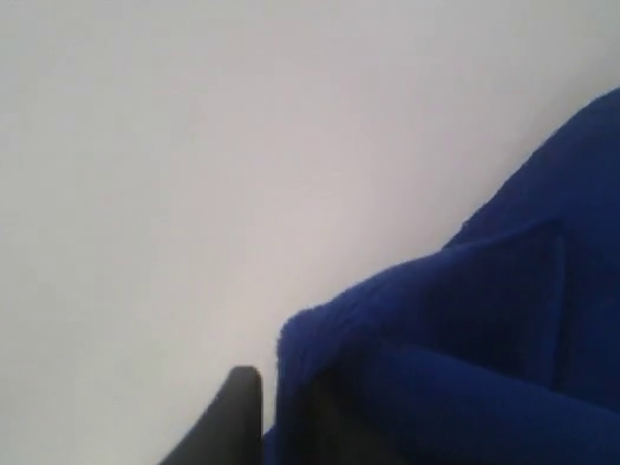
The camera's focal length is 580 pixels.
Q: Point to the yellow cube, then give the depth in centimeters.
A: not in the image
